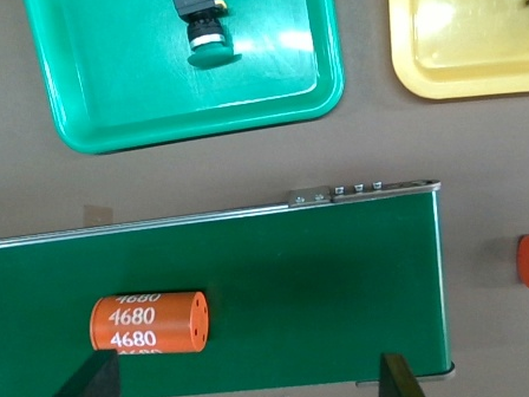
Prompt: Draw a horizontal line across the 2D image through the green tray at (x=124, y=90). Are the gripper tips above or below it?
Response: Below.

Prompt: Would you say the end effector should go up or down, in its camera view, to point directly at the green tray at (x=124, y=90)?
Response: Up.

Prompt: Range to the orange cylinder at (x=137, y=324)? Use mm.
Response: ~351 mm.

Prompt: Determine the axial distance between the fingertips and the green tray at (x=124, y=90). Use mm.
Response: ~265 mm.

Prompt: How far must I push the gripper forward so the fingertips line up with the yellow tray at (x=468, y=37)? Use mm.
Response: ~232 mm.

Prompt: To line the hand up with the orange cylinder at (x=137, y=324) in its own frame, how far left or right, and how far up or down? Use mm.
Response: Left 100 mm, down 58 mm.

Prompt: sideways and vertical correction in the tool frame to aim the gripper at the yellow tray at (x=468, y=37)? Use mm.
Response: Right 166 mm, up 168 mm.

